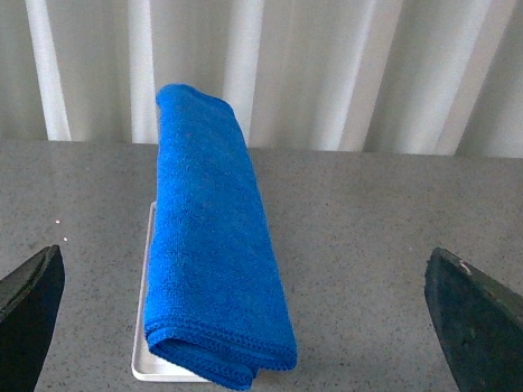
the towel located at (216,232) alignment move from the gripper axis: 0.5 centimetres to the right, 14.5 centimetres down.
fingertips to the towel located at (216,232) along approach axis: 19.9 centimetres.
